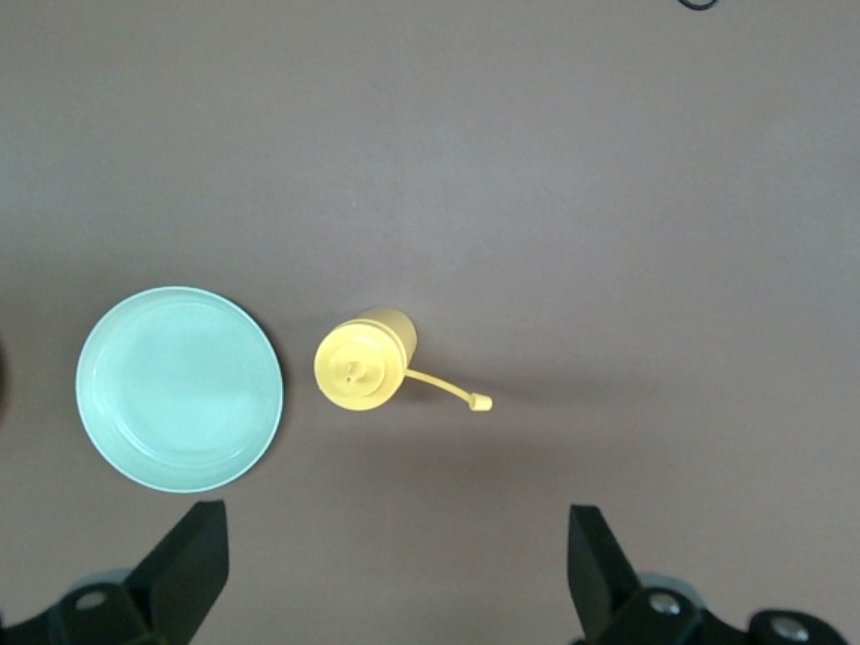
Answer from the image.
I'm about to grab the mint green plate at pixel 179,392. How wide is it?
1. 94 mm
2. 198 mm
2
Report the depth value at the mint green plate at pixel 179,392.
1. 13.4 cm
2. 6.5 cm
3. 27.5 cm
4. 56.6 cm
4
